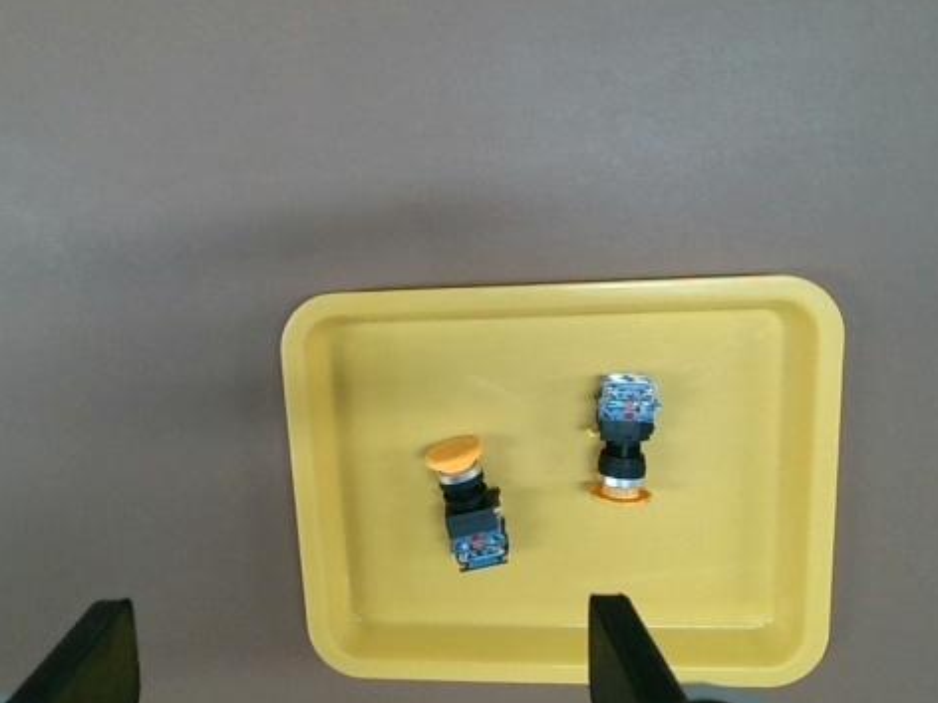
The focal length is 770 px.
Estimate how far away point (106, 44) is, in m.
0.485
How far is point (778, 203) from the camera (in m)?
0.451
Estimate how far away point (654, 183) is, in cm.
45.8
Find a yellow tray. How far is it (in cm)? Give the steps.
Pixel: (557, 648)
Edge pixels: (293, 481), (837, 481)
Size in the image = 837 - 293 = 544 px
Actual size ≈ 33.3 cm
Distance = focal length * actual size / size in the image = 770 * 33.3 / 544 = 47.1 cm
